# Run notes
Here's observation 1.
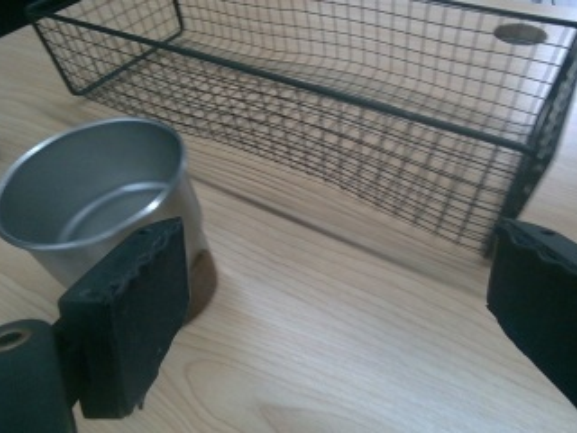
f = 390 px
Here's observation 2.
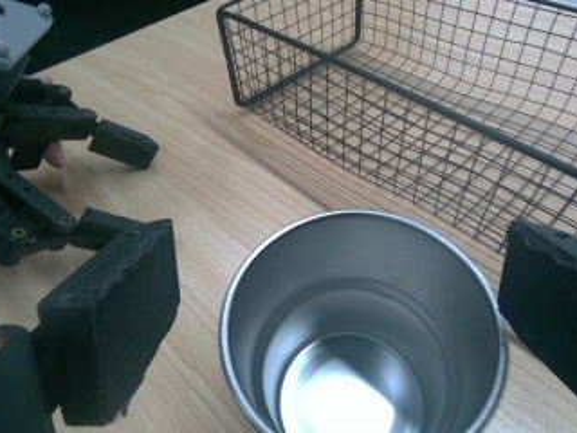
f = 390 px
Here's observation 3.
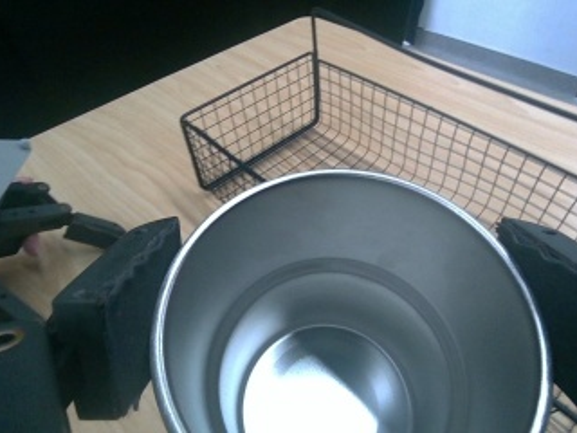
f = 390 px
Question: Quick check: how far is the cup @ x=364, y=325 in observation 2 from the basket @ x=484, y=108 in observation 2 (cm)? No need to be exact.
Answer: about 21 cm

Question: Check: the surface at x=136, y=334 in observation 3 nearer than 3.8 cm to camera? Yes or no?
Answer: no

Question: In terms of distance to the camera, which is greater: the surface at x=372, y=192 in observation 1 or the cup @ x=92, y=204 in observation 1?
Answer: the surface at x=372, y=192 in observation 1

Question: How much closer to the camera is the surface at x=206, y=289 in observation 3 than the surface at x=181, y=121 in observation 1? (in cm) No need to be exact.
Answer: 25 cm

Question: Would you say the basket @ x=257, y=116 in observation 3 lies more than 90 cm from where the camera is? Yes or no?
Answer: no

